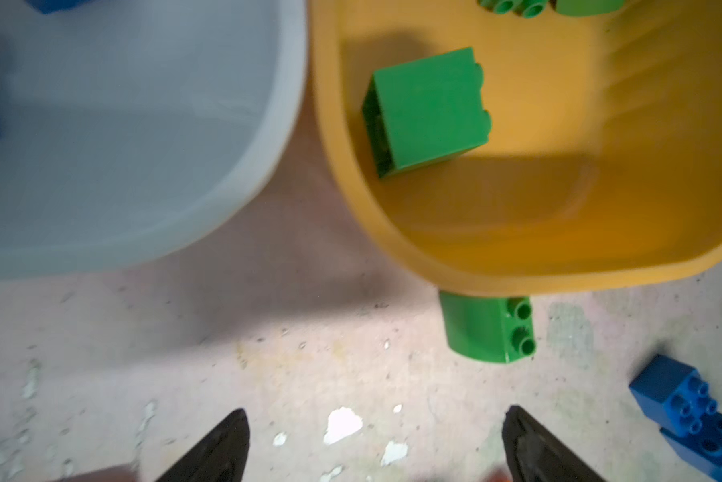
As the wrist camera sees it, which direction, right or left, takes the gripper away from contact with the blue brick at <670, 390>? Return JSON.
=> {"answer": "left"}
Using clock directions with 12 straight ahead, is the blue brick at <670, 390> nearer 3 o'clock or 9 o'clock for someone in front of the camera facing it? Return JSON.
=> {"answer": "9 o'clock"}
